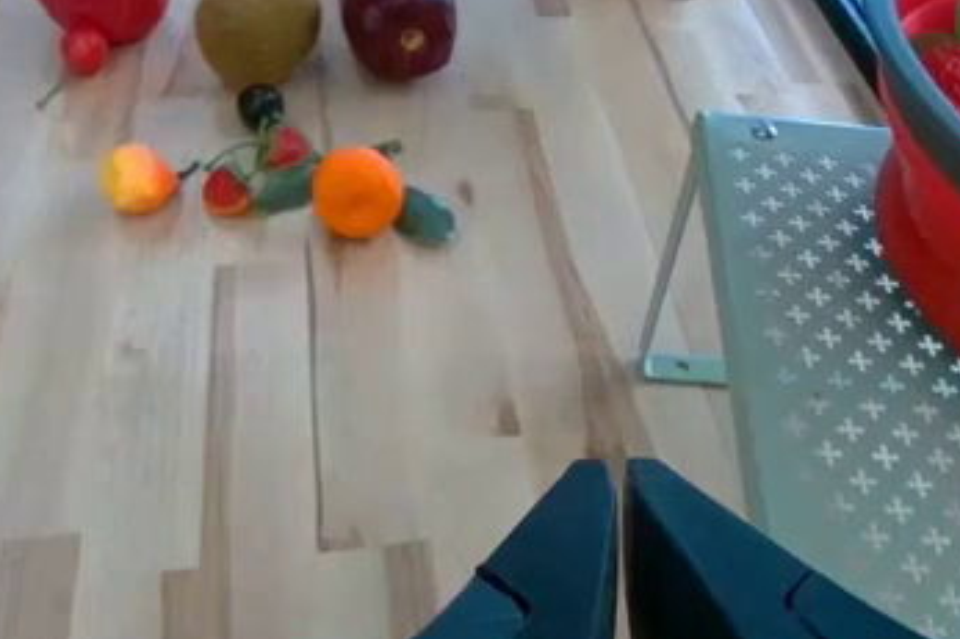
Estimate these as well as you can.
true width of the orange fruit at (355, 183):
0.042 m
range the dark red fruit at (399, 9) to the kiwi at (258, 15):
0.074 m
